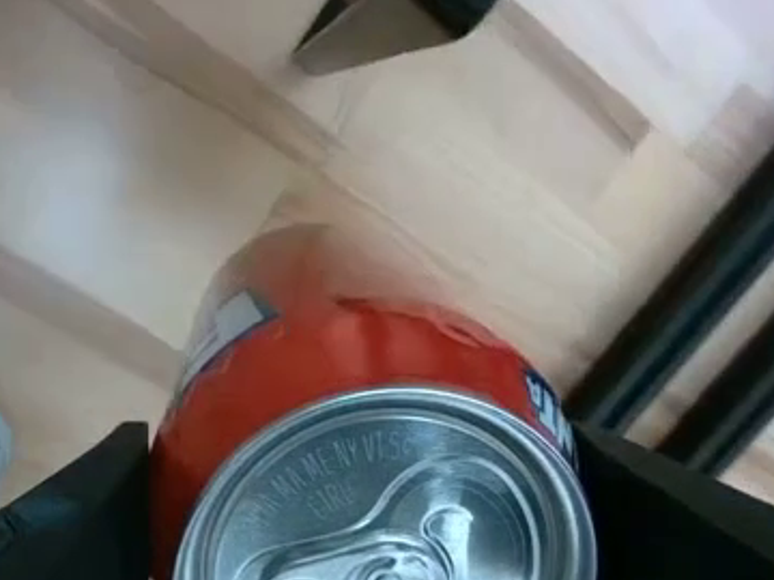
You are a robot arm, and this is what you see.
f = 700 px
<question>How distant is the red Fanta can near (375,523) from the gripper fingertips?</question>
<answer>Roughly 22 mm</answer>
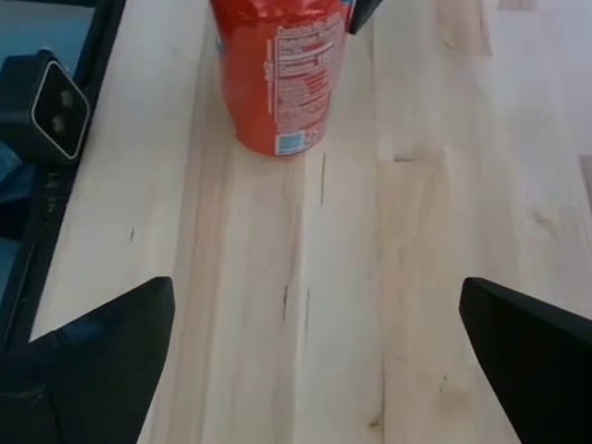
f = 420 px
<question>How distant is the can near (279,75) from the gripper fingertips?</question>
<answer>Roughly 124 mm</answer>
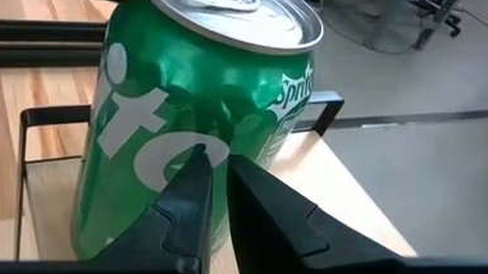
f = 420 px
<question>How distant is the can from the gripper fingertips?</question>
<answer>Roughly 22 mm</answer>
